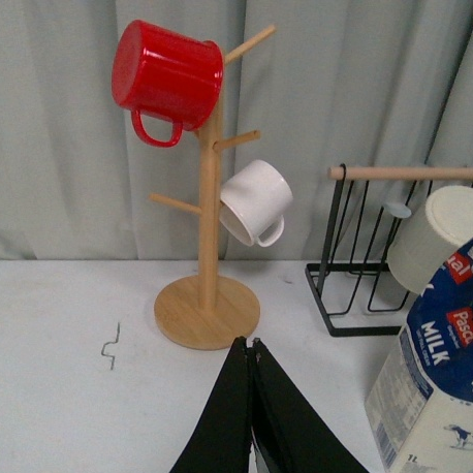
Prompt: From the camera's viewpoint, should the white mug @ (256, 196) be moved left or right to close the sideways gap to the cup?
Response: right

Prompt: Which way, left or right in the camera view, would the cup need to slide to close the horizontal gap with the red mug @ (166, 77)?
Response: left

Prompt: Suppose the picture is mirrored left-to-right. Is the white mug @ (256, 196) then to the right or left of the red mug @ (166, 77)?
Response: left

